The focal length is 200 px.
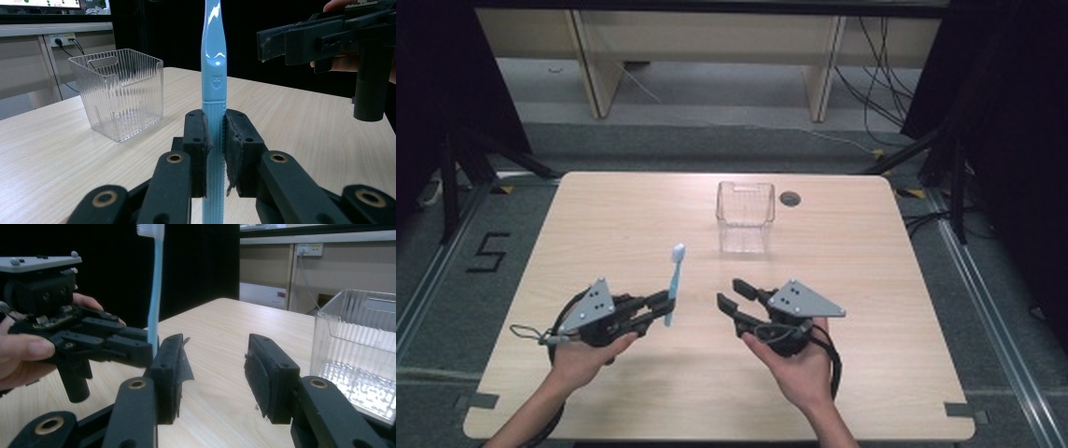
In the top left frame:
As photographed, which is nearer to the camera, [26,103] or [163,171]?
[163,171]

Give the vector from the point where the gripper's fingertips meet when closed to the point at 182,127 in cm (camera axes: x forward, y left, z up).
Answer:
(23.2, 3.5, -2.0)

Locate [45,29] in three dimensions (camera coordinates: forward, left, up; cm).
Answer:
(122.4, 92.6, 50.2)

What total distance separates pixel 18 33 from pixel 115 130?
130.9 centimetres

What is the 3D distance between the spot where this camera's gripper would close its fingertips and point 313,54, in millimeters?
85

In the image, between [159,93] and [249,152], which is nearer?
[249,152]

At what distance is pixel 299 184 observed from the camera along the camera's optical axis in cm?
5.5

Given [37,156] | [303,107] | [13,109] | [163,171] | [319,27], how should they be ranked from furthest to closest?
[13,109] → [303,107] → [37,156] → [319,27] → [163,171]

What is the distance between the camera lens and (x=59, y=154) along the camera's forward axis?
275mm

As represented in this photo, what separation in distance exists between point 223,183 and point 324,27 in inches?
4.72

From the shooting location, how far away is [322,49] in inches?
5.23

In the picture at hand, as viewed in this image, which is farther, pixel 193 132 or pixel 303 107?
pixel 303 107

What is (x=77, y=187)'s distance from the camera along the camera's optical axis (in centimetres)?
22.3

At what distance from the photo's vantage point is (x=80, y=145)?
0.967 feet

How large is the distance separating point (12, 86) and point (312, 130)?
1.589 metres

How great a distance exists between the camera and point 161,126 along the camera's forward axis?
347 mm

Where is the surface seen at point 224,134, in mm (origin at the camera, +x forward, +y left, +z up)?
(93, -13, -10)

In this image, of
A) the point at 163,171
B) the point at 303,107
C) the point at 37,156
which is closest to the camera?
the point at 163,171

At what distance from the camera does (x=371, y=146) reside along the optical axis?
1.015ft

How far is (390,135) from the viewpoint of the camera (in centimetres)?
33.9

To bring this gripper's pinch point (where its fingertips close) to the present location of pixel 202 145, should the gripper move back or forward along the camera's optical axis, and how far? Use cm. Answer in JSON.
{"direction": "back", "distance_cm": 4.1}

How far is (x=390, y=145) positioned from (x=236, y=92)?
288 mm

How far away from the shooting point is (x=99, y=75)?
0.250m

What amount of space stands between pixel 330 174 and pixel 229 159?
0.233 metres

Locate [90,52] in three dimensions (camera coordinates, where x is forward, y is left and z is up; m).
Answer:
(1.501, 0.798, 0.439)

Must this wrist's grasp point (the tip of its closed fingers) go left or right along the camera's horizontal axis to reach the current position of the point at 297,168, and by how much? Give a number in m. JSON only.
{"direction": "right", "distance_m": 0.020}

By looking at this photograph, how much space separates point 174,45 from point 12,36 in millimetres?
922
